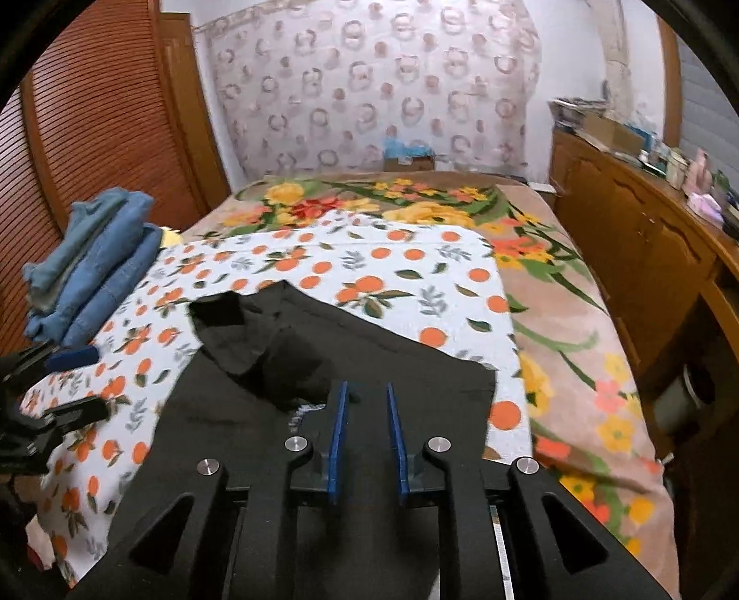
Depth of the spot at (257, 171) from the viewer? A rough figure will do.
about 80 inches
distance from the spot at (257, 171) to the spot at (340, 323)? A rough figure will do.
about 88 inches
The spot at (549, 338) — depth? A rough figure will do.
about 19 inches
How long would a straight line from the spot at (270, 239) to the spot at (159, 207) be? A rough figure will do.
about 38 inches
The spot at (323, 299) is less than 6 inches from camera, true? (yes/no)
no
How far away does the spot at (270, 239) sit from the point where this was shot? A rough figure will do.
about 15 inches
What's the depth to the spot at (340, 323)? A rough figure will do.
about 9 inches
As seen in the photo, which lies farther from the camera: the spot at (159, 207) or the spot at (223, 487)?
the spot at (159, 207)
